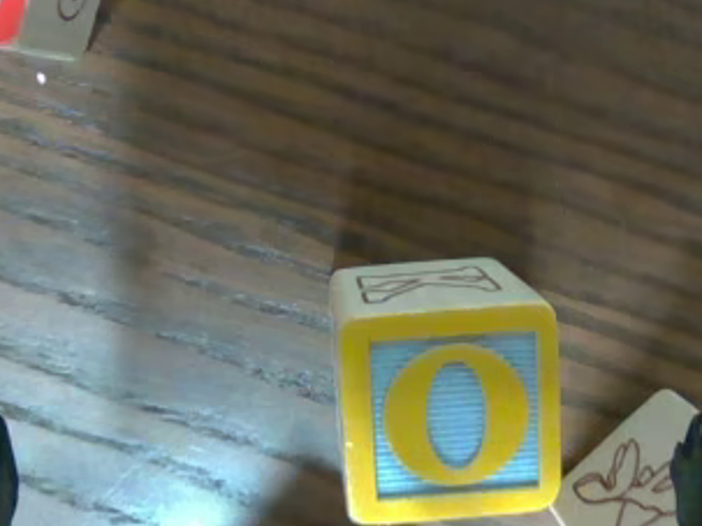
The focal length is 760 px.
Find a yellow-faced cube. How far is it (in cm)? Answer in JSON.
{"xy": [450, 341], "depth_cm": 9.9}
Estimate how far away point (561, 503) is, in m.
0.130
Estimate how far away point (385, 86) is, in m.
0.125
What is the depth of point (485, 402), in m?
0.100
